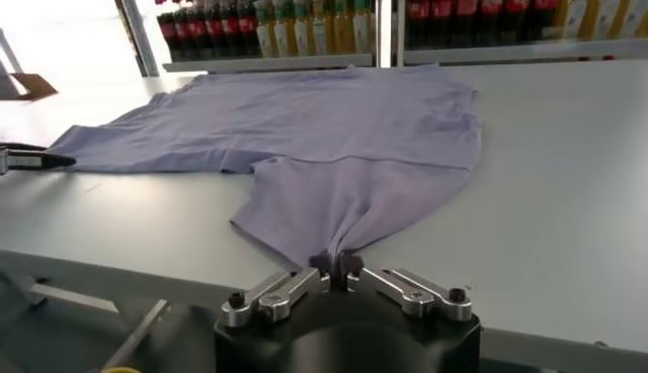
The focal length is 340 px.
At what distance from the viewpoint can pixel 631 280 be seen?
0.193m

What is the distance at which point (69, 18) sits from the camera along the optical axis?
215.0 cm

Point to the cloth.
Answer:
(334, 192)

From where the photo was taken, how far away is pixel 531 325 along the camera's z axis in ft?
0.590

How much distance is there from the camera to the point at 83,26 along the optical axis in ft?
7.060

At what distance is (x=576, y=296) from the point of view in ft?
0.623

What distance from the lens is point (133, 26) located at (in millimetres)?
1284
